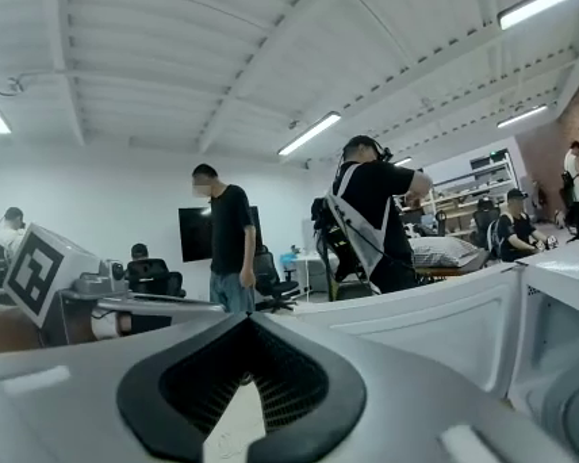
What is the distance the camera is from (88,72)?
3.500 feet

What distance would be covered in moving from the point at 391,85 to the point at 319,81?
3.411ft

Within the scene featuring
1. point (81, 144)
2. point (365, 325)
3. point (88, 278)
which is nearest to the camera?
point (88, 278)

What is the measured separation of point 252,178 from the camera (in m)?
3.750

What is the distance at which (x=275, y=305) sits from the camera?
126.08 inches

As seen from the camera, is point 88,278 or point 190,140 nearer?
point 88,278

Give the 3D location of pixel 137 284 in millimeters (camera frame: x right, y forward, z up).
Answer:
(-1257, 1409, -478)

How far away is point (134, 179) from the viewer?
2.334 m

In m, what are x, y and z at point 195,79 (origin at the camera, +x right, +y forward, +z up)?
(-1.000, 1.787, 1.721)

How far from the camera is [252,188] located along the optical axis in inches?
146.24

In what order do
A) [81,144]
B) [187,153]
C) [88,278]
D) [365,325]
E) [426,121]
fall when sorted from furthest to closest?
[426,121]
[187,153]
[81,144]
[365,325]
[88,278]

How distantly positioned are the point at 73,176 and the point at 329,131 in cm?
420.8

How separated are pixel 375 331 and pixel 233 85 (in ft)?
8.739

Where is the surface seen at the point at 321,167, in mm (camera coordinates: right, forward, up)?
(836, 5107, 1622)

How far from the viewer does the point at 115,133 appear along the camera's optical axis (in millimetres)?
2133

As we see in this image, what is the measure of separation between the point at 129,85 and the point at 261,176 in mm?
2725

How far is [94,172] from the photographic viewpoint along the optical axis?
76.28 inches

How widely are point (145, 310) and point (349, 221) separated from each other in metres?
0.919

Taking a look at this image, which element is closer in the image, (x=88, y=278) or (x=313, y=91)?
(x=88, y=278)

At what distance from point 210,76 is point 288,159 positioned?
2.724 meters

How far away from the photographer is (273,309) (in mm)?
3177

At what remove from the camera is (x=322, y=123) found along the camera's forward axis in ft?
8.482

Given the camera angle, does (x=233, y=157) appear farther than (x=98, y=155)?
Yes
